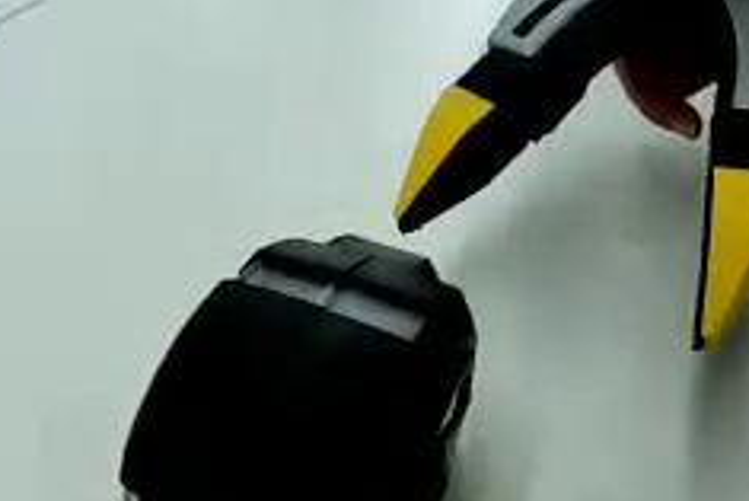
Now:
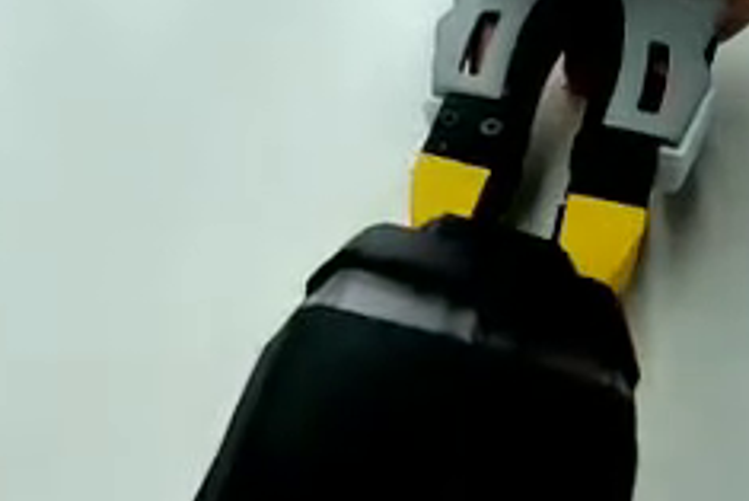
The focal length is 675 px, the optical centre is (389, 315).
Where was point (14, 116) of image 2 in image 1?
[72, 141]
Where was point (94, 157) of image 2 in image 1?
[138, 182]
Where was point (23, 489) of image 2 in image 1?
[50, 438]
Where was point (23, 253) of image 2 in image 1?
[71, 255]
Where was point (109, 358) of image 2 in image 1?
[135, 343]
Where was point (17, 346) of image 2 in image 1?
[58, 327]
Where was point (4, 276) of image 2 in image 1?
[53, 271]
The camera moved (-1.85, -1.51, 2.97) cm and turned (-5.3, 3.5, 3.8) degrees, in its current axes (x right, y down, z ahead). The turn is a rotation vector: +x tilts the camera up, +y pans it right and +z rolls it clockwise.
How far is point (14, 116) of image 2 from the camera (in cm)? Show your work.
In image 1: (72, 141)
Lens distortion: too large to triangulate
Depth by eye ≈ 23.0 cm
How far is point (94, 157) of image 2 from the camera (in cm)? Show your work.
In image 1: (138, 182)
Lens distortion: too large to triangulate
Depth by eye ≈ 21.4 cm
